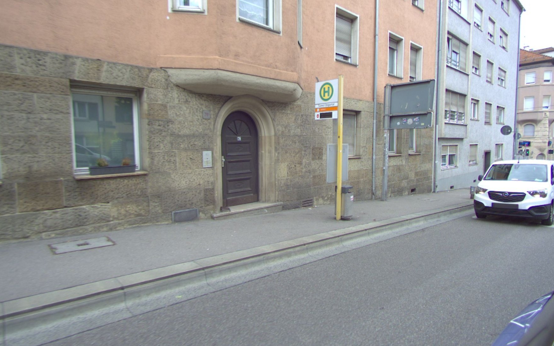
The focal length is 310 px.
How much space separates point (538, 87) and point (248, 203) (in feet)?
158

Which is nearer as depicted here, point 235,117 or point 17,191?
point 17,191

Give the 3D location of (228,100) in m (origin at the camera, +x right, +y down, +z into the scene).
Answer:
(-1.09, -1.56, 6.93)

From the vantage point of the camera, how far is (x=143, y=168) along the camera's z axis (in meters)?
6.05

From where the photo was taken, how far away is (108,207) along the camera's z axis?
5.44 m

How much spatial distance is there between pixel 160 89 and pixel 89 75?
4.04ft

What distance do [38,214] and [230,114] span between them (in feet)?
13.7

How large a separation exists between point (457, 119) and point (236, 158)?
14.6 m

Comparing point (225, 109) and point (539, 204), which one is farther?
point (539, 204)

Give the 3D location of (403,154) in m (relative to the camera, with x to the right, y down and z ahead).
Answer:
(5.21, -0.74, 13.07)

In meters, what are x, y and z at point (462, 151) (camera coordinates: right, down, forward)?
(10.44, -1.17, 18.02)

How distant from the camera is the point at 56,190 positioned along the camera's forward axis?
490 centimetres

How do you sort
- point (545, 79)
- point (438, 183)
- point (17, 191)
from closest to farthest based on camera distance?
point (17, 191) < point (438, 183) < point (545, 79)

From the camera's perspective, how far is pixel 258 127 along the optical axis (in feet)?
26.3

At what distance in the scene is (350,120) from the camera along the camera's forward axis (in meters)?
10.8

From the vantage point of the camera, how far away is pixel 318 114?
25.8 ft

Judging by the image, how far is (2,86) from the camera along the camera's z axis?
4368 mm

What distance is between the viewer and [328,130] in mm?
9577

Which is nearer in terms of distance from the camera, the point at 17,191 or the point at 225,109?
the point at 17,191

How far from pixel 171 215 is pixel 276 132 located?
331 centimetres

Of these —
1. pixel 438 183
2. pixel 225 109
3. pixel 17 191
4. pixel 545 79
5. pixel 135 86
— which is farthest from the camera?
pixel 545 79

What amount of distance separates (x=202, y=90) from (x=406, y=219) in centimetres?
583

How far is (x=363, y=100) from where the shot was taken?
10.8 metres
